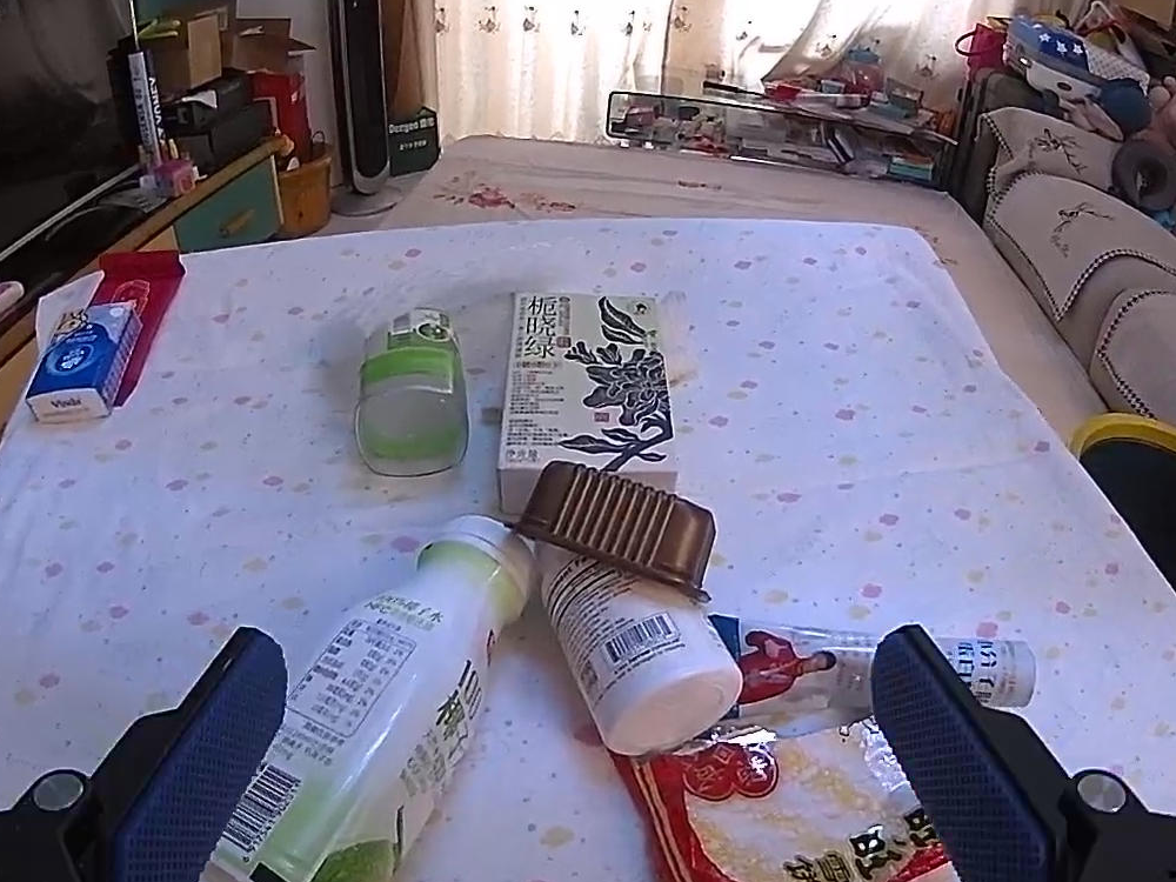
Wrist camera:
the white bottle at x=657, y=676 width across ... 4 centimeters.
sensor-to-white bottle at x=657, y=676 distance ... 19 centimeters.
